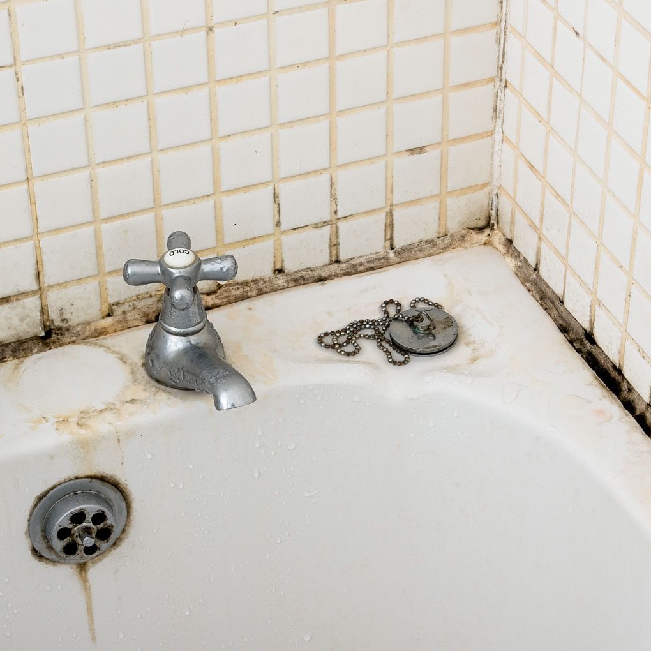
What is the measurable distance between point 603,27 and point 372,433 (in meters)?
0.44

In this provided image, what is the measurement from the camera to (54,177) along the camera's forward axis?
111 cm

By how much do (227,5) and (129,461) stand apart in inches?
16.9

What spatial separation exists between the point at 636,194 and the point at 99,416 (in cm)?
52

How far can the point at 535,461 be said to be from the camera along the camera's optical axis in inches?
45.3

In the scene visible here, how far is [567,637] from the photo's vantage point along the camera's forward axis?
1.15 m

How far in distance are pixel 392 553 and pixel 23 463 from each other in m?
0.40

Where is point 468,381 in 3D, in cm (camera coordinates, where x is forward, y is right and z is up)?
(118, 14, -5)

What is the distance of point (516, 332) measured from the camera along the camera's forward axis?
1226 mm

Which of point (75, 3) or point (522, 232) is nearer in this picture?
point (75, 3)

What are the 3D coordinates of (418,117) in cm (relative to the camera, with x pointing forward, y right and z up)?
(122, 9, 21)

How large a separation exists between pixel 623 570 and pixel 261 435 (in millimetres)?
363

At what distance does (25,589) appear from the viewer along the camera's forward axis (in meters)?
1.16

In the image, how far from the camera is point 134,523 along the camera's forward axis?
46.5 inches

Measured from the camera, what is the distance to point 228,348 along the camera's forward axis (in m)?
1.21

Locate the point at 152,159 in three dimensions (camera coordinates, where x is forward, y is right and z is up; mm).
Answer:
(1142, -160, 154)

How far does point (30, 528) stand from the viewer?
1139 millimetres

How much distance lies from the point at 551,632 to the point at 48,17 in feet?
2.38

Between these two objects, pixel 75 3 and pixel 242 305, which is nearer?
pixel 75 3

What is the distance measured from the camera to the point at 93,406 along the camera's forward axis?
1.15 metres
